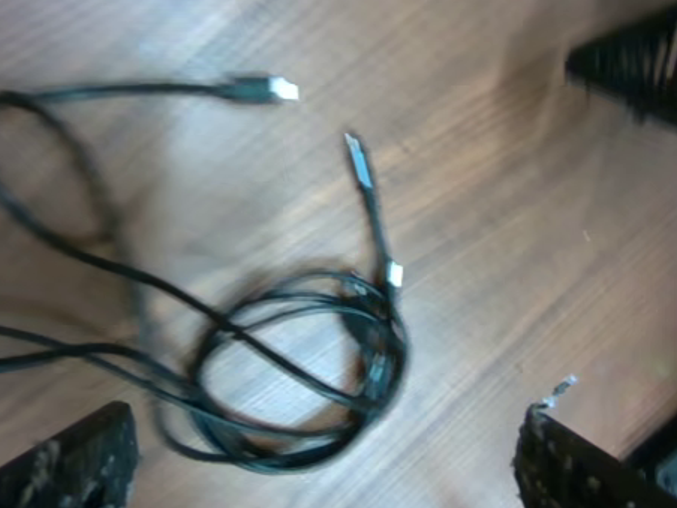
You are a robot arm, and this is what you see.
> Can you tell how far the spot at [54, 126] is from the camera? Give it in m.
Estimated at 0.220 metres.
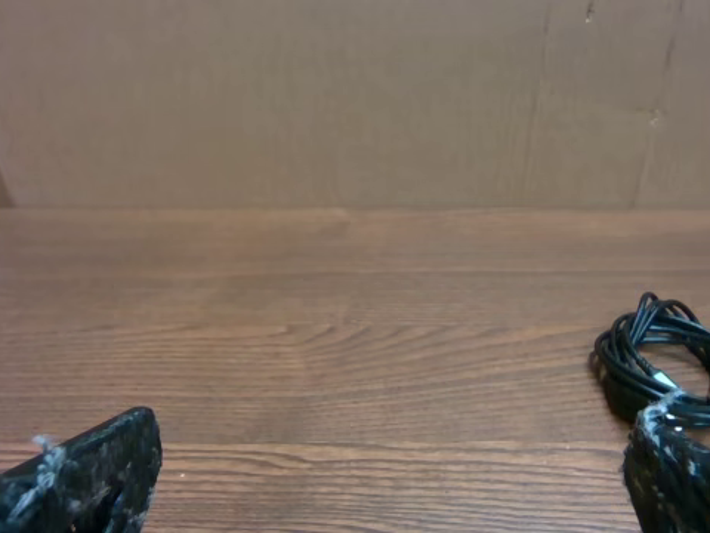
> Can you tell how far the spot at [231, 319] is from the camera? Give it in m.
Estimated at 0.426 metres.
